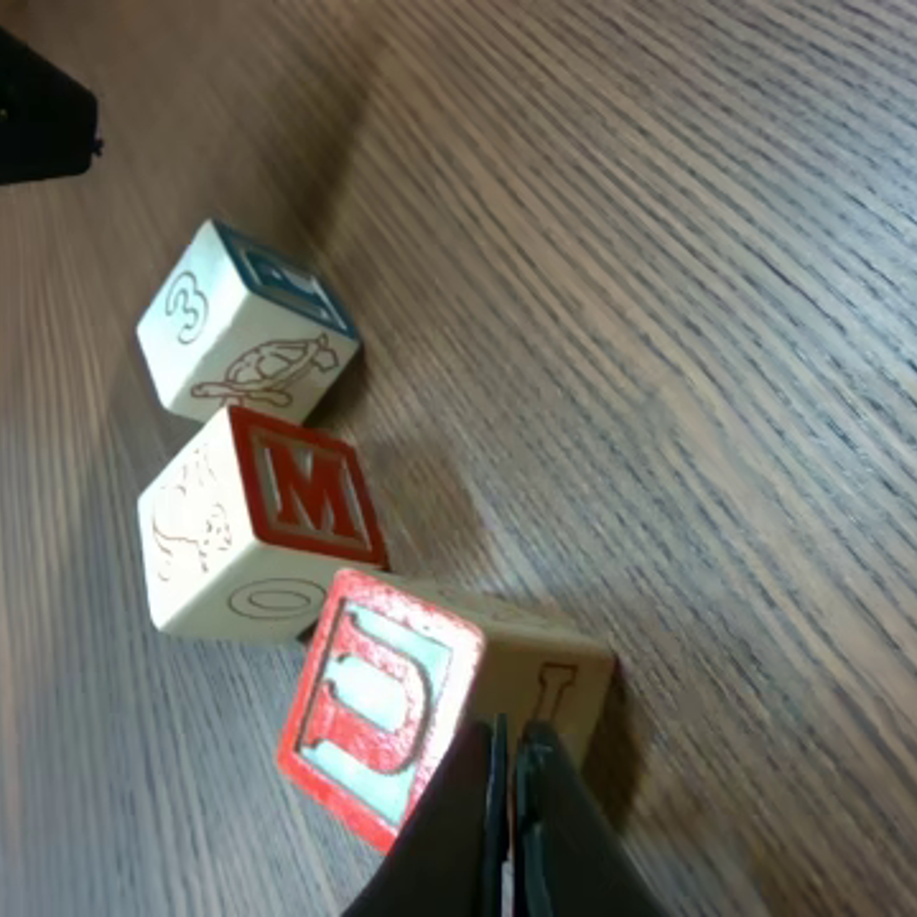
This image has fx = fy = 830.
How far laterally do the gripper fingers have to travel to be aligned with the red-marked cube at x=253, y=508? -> left: 4.2 cm
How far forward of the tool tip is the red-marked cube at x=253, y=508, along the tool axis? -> ~4.6 cm
